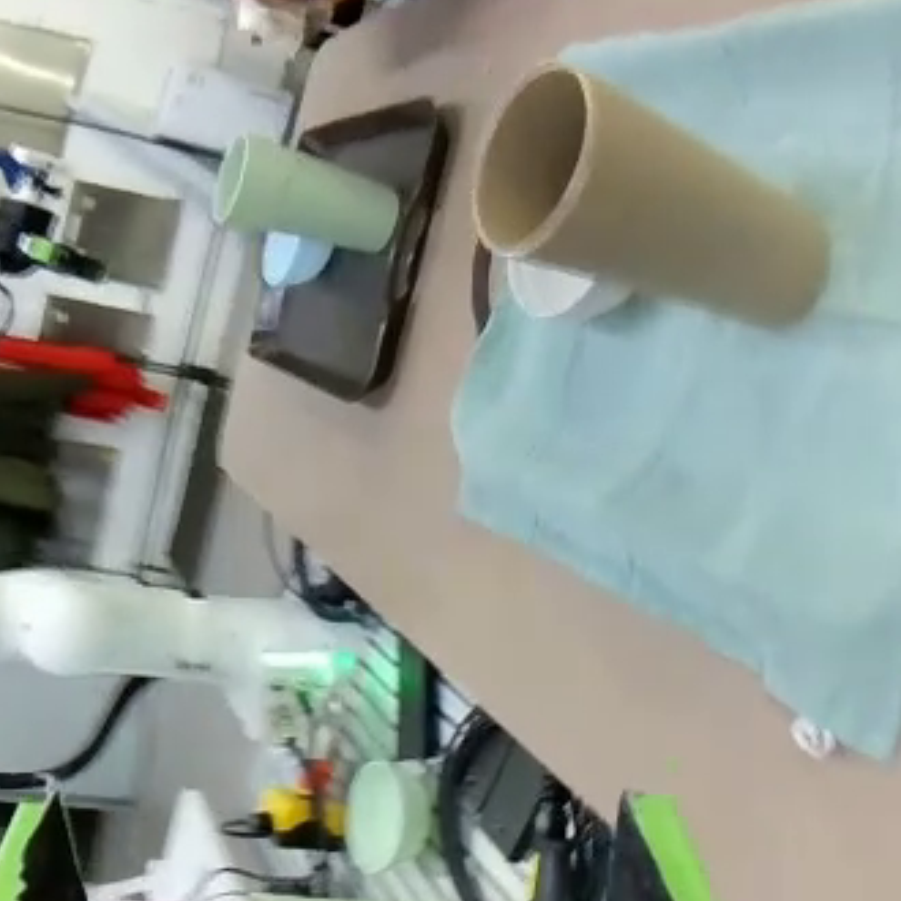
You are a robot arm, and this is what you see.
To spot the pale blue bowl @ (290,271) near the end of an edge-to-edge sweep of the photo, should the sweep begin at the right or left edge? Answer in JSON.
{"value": "right"}

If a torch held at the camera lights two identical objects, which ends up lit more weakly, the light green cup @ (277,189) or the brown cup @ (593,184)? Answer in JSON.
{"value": "the light green cup"}

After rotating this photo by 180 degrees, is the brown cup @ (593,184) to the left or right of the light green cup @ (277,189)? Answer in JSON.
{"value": "left"}

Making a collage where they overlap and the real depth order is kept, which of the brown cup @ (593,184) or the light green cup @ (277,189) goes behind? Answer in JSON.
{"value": "the light green cup"}

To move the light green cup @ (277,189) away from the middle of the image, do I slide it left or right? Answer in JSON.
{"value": "left"}

